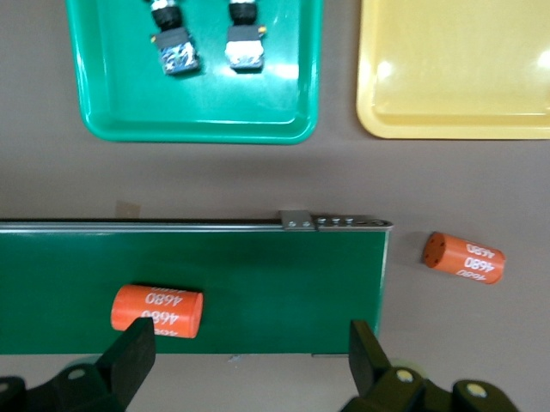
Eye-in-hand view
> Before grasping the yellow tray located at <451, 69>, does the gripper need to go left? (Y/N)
N
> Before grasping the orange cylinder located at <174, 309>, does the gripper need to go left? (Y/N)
Y
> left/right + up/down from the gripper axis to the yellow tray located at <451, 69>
0.205 m right; 0.188 m up
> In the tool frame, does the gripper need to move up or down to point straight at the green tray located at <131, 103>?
up
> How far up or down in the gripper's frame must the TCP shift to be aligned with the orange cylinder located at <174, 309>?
0.059 m down
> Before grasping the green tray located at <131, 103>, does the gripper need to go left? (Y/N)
Y
